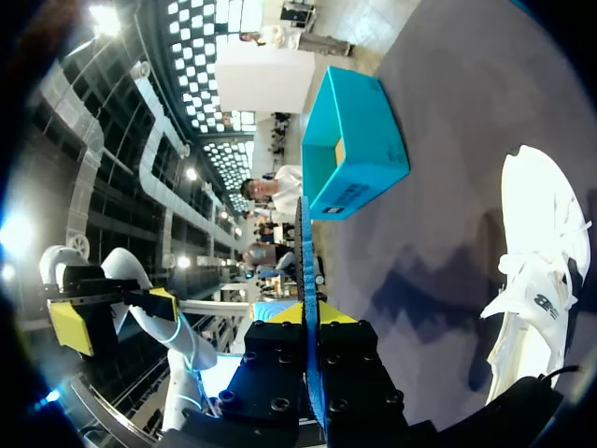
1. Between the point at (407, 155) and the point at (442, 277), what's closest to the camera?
the point at (442, 277)
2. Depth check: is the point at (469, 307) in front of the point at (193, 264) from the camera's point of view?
yep
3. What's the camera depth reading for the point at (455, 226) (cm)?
roughly 21.9 cm
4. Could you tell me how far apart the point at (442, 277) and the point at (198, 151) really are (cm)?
roughly 851.6 cm
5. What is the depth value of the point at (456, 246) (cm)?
roughly 21.6 cm
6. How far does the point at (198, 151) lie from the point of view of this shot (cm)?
roughly 690.1 cm
